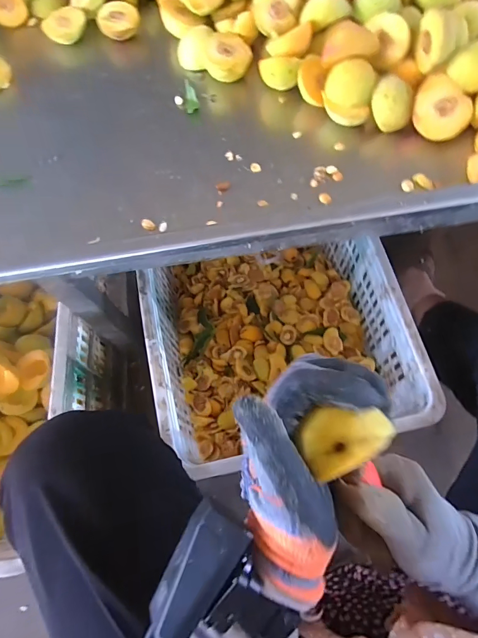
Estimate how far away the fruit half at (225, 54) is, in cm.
52.4
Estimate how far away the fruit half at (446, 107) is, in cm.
46.8
